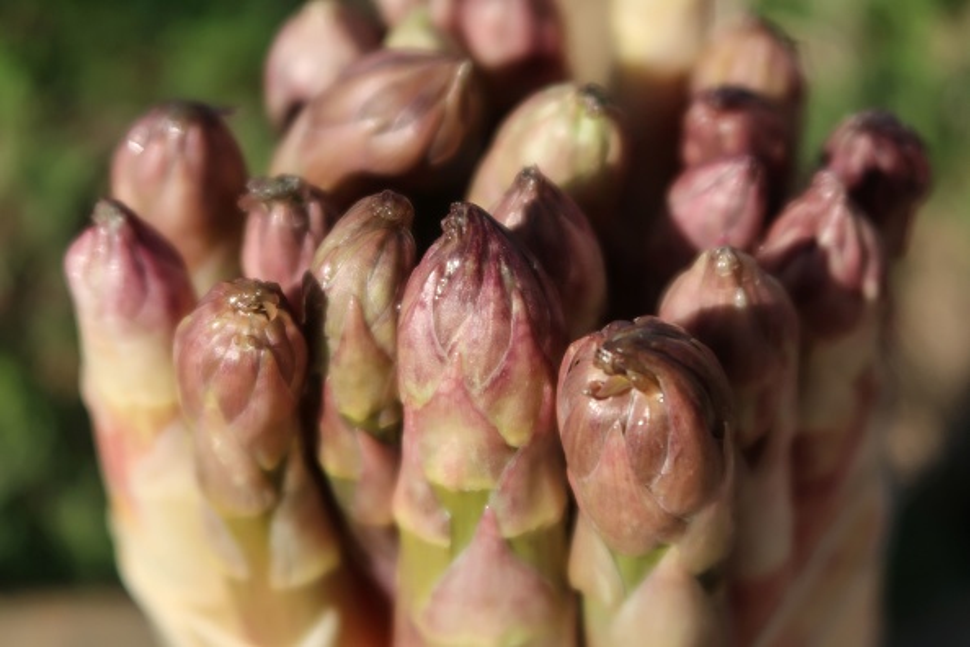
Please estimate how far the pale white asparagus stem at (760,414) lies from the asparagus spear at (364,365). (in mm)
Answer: 49 mm.
